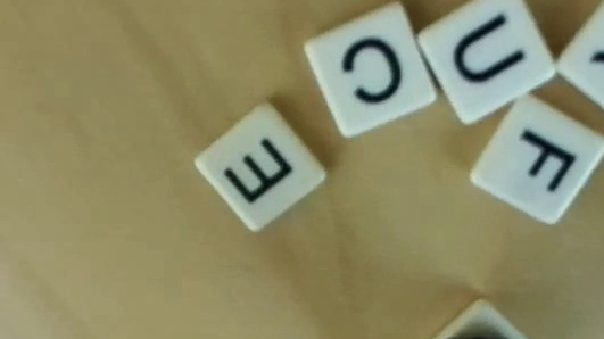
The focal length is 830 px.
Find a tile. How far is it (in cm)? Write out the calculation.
Pixel: (487, 52)
Edges: (438, 80), (536, 25)
Size in the image = sqrt((536 - 438)**2 + (80 - 25)**2) = 112 px
Actual size ~ 1.9 cm
Distance from the camera = focal length * actual size / size in the image = 830 * 1.9 / 112 = 14.1 cm
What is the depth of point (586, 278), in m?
0.166
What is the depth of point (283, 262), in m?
0.169
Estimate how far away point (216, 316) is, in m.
0.175
